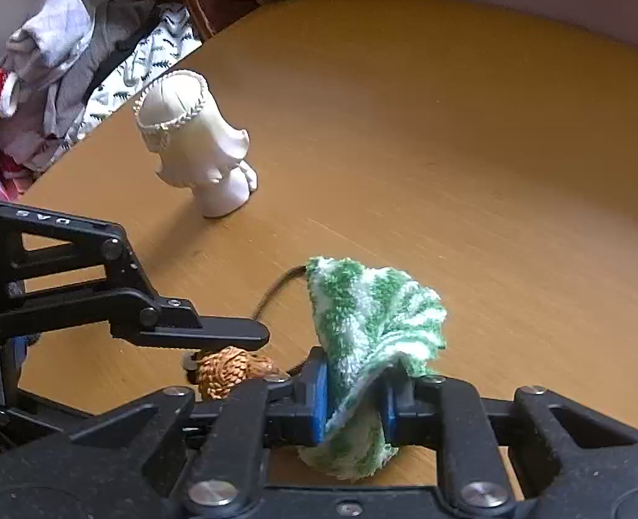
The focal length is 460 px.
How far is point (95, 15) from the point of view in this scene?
87.9 centimetres

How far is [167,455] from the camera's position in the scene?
0.073 m

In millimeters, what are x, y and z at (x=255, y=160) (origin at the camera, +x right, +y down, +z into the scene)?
(-43, -65, 297)

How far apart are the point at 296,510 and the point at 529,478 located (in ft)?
0.149

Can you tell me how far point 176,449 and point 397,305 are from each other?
0.075 meters

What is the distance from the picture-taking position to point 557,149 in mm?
238

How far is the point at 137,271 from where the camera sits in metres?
0.148

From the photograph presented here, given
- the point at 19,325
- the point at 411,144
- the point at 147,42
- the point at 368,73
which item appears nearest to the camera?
the point at 19,325

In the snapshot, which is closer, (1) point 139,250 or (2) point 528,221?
(2) point 528,221

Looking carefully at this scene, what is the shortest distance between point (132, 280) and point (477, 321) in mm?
142

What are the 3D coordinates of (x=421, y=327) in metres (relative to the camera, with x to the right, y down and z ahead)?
(0.029, 0.020, 0.129)

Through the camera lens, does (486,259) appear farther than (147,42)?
No

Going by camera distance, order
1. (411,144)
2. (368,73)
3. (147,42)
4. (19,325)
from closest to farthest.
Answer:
(19,325), (411,144), (368,73), (147,42)

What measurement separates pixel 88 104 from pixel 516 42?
0.853m

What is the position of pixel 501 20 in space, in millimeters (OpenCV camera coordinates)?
(156, -210, 336)

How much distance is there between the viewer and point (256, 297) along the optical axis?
0.757 feet

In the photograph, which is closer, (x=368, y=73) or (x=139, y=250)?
(x=139, y=250)

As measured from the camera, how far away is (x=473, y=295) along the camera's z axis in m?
0.200

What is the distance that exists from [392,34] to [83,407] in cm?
36.3

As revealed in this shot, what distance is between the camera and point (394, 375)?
0.361ft

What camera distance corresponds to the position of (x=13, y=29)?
879 mm

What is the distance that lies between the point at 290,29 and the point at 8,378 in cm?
39.1

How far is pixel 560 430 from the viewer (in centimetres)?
6.8
